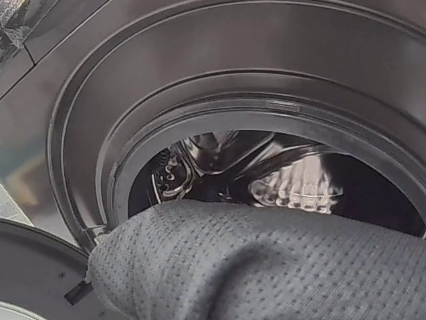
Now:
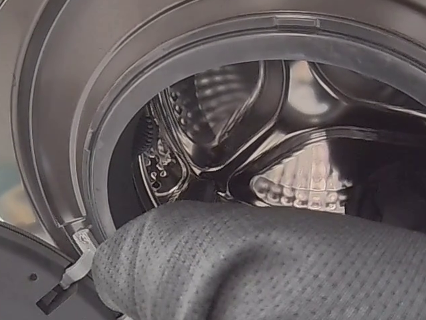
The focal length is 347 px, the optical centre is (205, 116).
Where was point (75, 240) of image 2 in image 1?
[95, 242]
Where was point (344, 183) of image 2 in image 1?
[335, 189]
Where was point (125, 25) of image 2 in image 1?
[146, 90]
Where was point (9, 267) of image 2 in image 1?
[43, 267]
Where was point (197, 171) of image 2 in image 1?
[201, 173]
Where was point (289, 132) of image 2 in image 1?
[285, 146]
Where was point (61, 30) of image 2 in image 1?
[92, 86]
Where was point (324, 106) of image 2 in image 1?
hidden
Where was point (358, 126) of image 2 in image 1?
hidden
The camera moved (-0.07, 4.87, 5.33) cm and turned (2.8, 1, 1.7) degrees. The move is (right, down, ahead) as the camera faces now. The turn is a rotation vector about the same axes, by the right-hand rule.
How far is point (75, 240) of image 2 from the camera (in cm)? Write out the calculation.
Same point in image 1: (95, 242)
Lens distortion: too large to triangulate
Depth by eye ≈ 32.5 cm
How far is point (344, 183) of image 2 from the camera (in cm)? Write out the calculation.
Same point in image 1: (335, 189)
Lens distortion: too large to triangulate
Depth by eye ≈ 51.1 cm
